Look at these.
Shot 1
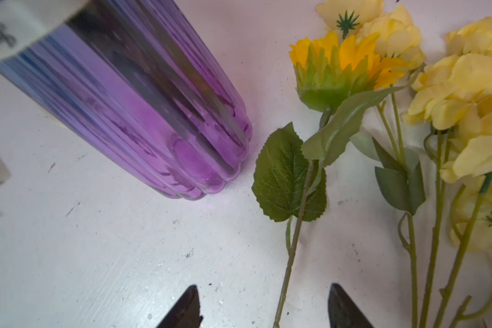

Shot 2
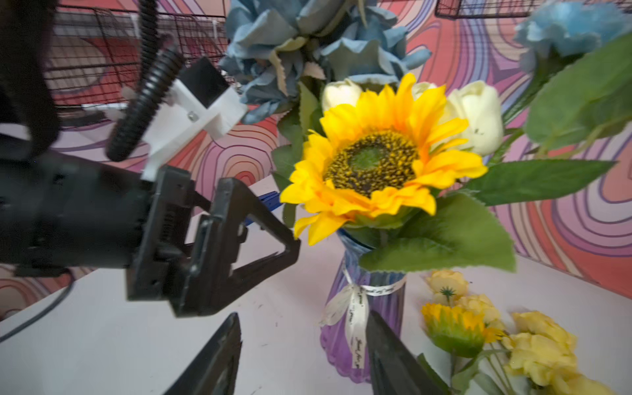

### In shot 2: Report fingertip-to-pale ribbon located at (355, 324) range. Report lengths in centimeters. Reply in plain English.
Distance from the claw tips to the pale ribbon located at (355, 324) is estimated at 11.8 cm.

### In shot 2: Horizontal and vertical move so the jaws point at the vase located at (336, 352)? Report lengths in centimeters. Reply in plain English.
The end effector points straight at the vase located at (336, 352) after shifting 3.5 cm right and 18.5 cm down.

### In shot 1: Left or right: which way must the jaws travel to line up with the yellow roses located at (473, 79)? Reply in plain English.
With the gripper as reference, the yellow roses located at (473, 79) sit to the right.

